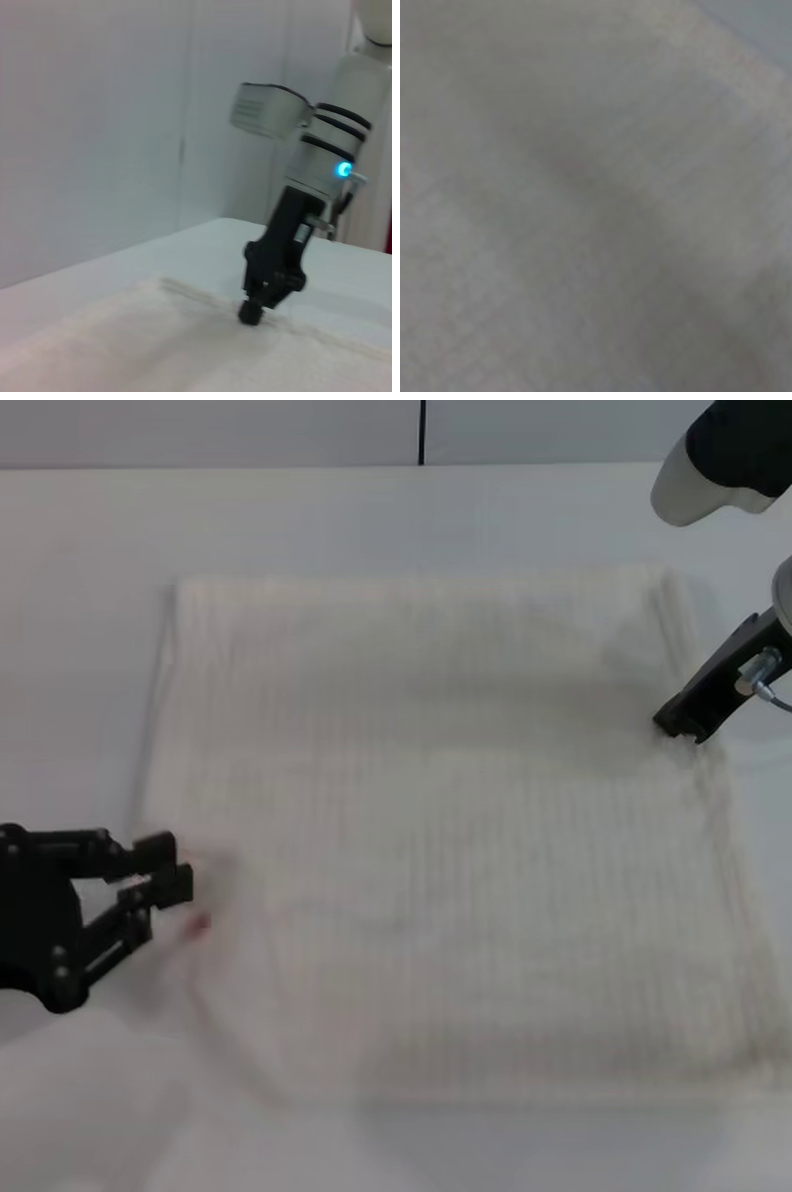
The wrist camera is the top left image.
camera to the towel at pixel (113, 343) longer than camera to pixel (252, 194)? Yes or no? no
For this image, determine the depth of pixel (172, 264). In this image, the depth of pixel (172, 264) is roughly 69.3 centimetres.
Measure pixel (249, 171) to the towel at pixel (113, 343), straight line. Pixel (249, 171) and the towel at pixel (113, 343) sit about 66.5 centimetres from each other.
Please tell me whether pixel (285, 373) or pixel (61, 126) is farther from the camera. Out of pixel (285, 373) and pixel (61, 126), the one further from the camera is pixel (61, 126).
Estimate the distance from the camera to pixel (249, 171). The distance from the camera to pixel (249, 171) is 106.5 centimetres.
How far does pixel (285, 373) sit from pixel (172, 264)? Pixel (172, 264) and pixel (285, 373) sit about 29.1 centimetres from each other.
